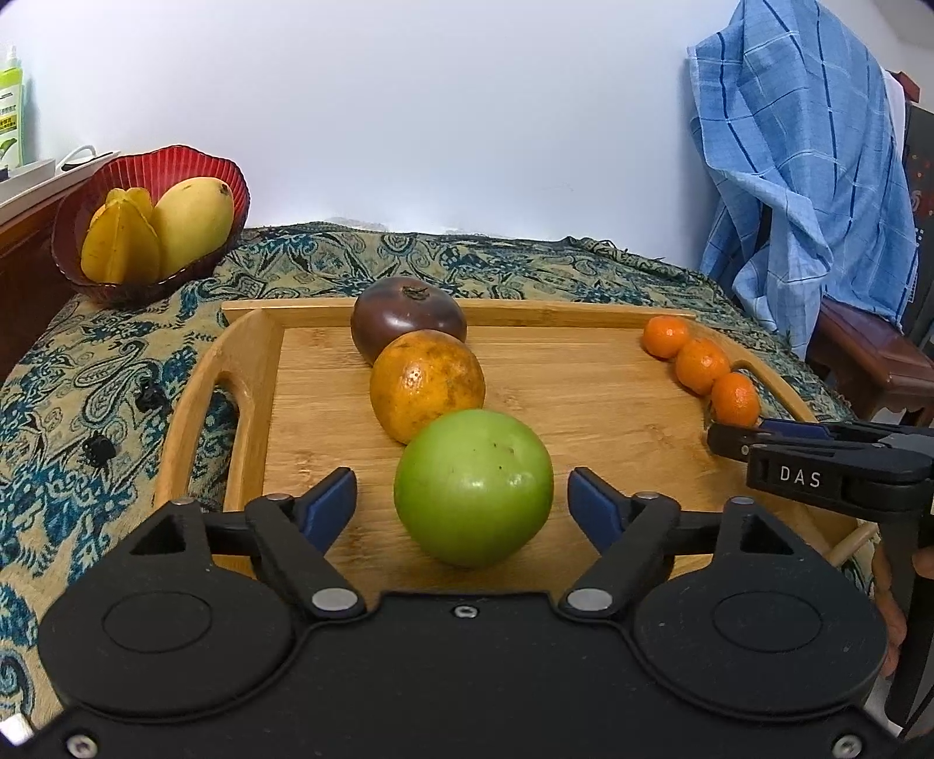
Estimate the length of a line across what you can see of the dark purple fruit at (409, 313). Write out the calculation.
Physical size ≈ 6.2 cm
Edges: (349, 327), (456, 303)
Size in the image = √((456 − 349)² + (327 − 303)²) = 110 px
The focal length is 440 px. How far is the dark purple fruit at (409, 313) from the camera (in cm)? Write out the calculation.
Distance from the camera = focal length × physical size / size in the image = 440 × 6.2 / 110 = 24.8 cm
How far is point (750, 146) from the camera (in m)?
0.55
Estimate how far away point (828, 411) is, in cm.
32.3
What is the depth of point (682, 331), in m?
0.30
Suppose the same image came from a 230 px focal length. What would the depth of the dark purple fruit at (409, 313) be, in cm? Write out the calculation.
Distance from the camera = focal length × physical size / size in the image = 230 × 6.2 / 110 = 13.0 cm
